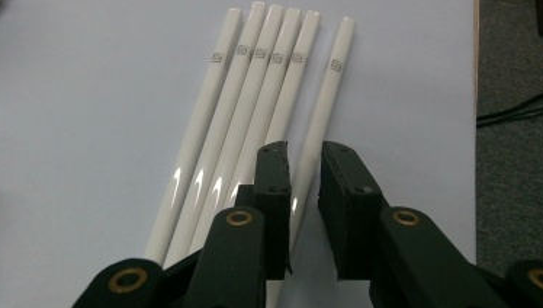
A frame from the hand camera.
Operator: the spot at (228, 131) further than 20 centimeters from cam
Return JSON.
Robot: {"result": false}
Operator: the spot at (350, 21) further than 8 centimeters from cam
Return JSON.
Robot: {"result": true}
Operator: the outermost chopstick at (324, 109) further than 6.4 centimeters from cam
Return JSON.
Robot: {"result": true}
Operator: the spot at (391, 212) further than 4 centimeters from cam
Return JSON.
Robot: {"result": true}
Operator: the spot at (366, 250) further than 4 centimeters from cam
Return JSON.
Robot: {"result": true}
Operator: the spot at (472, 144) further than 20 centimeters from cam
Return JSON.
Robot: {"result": false}
